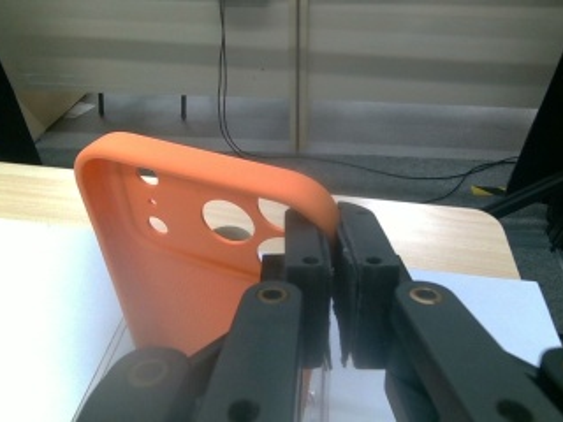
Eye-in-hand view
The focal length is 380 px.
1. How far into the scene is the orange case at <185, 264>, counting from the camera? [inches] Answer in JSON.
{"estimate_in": 4.7}
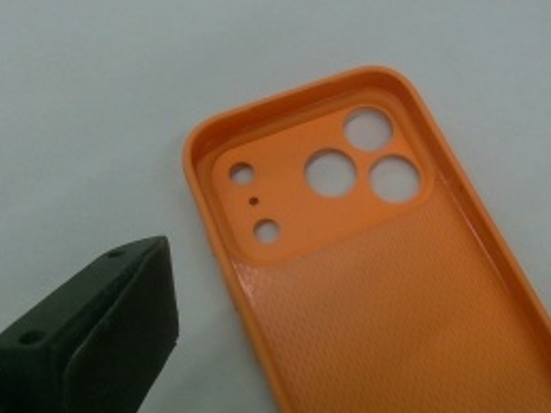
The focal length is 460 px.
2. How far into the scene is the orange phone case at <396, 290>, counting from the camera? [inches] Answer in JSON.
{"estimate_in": 5.2}
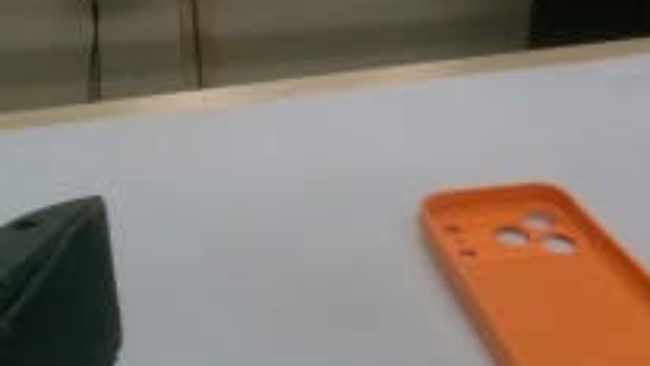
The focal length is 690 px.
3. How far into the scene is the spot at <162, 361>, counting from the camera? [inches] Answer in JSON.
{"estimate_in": 9.7}
